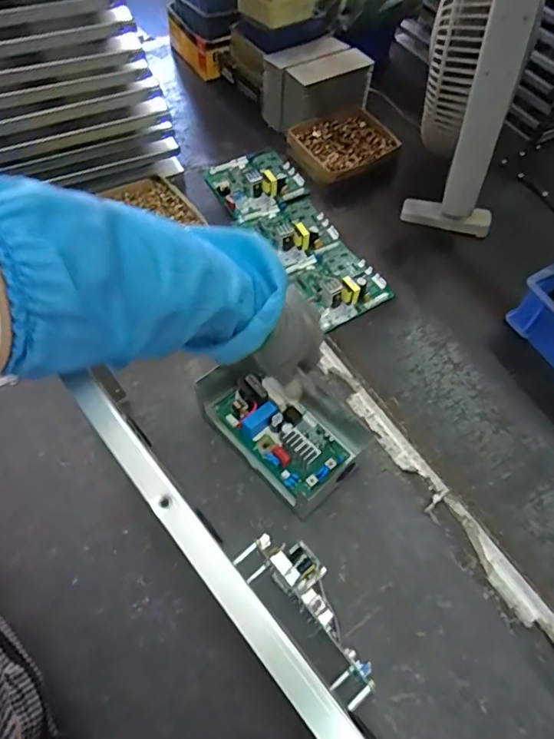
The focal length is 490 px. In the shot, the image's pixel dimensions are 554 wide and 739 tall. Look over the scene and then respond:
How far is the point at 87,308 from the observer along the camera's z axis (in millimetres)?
253

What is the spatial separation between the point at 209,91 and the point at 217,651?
3.455 ft

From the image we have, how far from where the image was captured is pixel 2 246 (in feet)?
0.74

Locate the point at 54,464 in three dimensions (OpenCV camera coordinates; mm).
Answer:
(-264, 112, 576)

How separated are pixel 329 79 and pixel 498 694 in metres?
0.96

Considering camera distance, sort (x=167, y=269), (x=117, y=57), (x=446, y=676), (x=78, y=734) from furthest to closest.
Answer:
(x=117, y=57), (x=446, y=676), (x=78, y=734), (x=167, y=269)

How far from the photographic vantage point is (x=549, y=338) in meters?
0.68

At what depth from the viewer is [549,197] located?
93.1 centimetres

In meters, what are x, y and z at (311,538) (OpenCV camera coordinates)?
(0.039, 0.190, 0.547)

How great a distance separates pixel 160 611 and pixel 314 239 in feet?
1.88

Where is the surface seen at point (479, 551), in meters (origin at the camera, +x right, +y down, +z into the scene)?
(0.230, 0.207, 0.553)

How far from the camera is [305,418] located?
0.60 m

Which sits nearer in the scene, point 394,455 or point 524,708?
point 524,708

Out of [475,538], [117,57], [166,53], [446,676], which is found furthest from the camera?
[166,53]

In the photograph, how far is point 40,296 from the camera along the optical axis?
0.790 ft

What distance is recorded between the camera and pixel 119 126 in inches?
30.20

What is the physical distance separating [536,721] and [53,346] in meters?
0.56

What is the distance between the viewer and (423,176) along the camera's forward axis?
1.00m

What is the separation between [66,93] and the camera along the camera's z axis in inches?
27.98

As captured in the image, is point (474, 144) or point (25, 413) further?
point (474, 144)

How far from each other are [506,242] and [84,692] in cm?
86.6

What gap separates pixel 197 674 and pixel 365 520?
23.5cm

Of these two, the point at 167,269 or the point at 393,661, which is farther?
the point at 393,661
